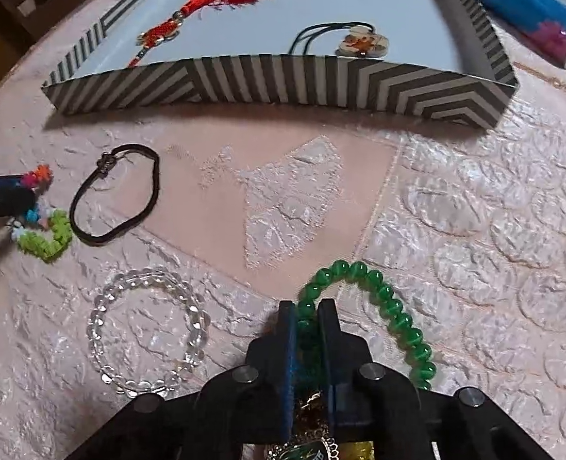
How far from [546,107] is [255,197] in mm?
215

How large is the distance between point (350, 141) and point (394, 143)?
23 millimetres

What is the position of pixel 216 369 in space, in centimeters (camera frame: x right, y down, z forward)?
(-2.8, 5.7, 12.1)

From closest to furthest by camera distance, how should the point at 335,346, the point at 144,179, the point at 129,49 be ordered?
the point at 335,346 < the point at 144,179 < the point at 129,49

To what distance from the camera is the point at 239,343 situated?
0.124m

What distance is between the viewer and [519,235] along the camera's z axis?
0.412 ft

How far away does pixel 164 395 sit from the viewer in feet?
0.386

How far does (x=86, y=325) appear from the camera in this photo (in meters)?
0.135

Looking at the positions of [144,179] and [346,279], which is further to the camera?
[144,179]

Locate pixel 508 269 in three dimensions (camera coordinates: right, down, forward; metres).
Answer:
(0.104, 0.019, 0.120)

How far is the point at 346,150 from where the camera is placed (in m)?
0.158

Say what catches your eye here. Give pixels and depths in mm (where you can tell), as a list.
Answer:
- green bead bracelet (391, 314)
- black cord bracelet (116, 195)
- pendant (301, 458): 90 mm
- striped tray (276, 82): 159 mm
- clear bead bracelet (147, 334)

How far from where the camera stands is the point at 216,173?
0.530ft

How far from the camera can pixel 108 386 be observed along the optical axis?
12.1 cm

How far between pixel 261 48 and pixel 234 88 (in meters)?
0.063

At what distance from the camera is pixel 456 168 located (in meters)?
0.145

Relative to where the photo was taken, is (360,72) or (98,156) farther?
(98,156)

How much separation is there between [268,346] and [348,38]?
209 millimetres
